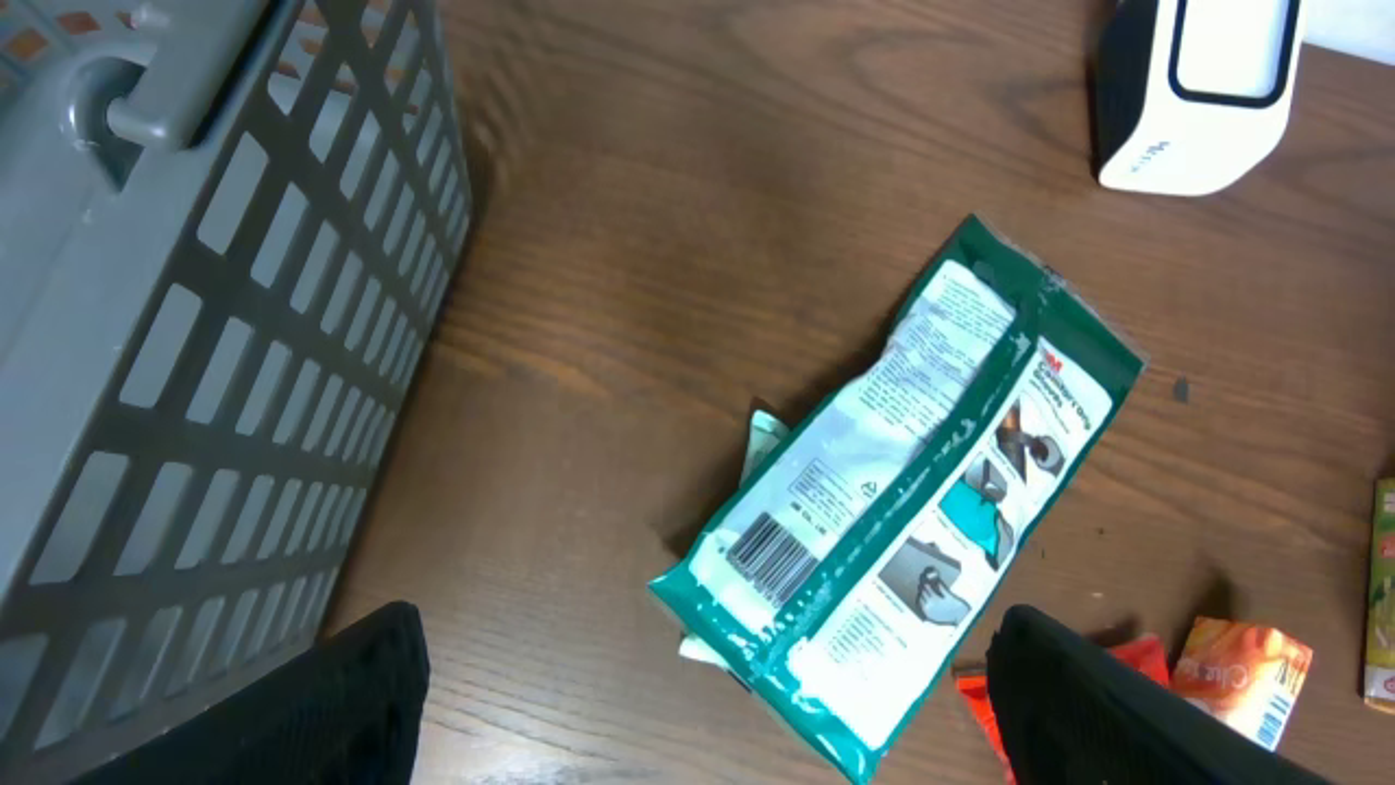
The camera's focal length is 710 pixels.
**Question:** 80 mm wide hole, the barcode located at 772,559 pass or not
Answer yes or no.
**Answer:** Yes.

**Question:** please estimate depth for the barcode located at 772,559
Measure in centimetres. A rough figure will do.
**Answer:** 34 cm.

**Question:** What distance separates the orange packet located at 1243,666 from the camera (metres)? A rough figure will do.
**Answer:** 0.35 m.

